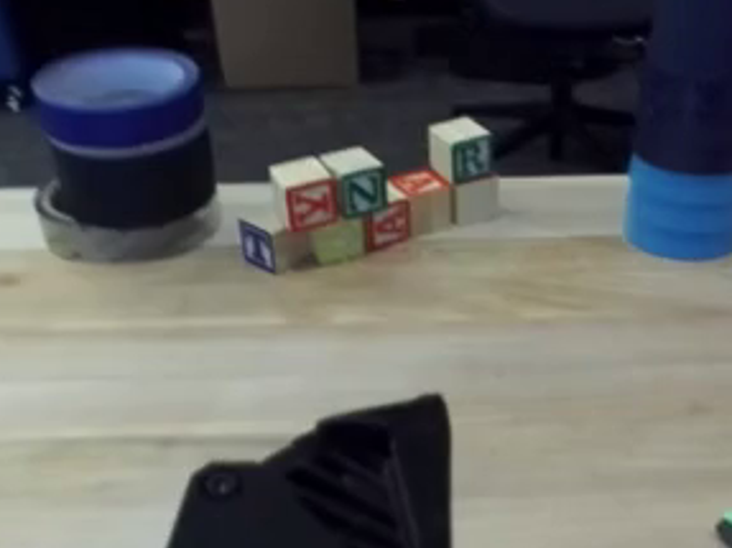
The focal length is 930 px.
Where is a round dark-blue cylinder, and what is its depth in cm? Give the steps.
Location: (118, 98)
Edges: (52, 148), (206, 128)
Size in the image = √((206 - 52)² + (148 - 128)²) = 155 px
Real size ≈ 8.8 cm
Depth = focal length × real size / size in the image = 930 × 8.8 / 155 = 52.8 cm
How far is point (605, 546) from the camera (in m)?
0.39
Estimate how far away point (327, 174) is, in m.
0.54
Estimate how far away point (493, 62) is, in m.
3.12
